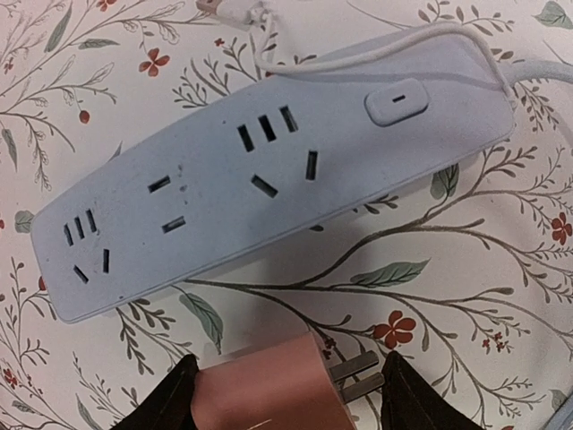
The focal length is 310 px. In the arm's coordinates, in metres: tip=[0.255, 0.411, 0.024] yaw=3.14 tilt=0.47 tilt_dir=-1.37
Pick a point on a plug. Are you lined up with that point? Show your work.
Plug: at (281, 387)
Spot straight below the gripper: (291, 370)
Offset right in the image ≈ -0.001 m
Offset up in the image ≈ 0.002 m
Image right, in the arm's axes = (cos(yaw), sin(yaw)) = (cos(3.14), sin(3.14)) = (-1.000, 0.002)
Image up, in the arm's axes = (-sin(yaw), cos(yaw)) = (-0.002, -1.000)
Move = offset right · image right + offset up · image up = -0.001 · (-1.000, 0.002) + 0.002 · (-0.002, -1.000) = (0.001, -0.002) m
New position = tip + move = (0.255, 0.411) + (0.001, -0.002) = (0.256, 0.409) m
Distance to move = √(0.001² + (-0.002)²) = 0.002 m
Lined up (within 0.02 m)? 0.002 < 0.02, so yes
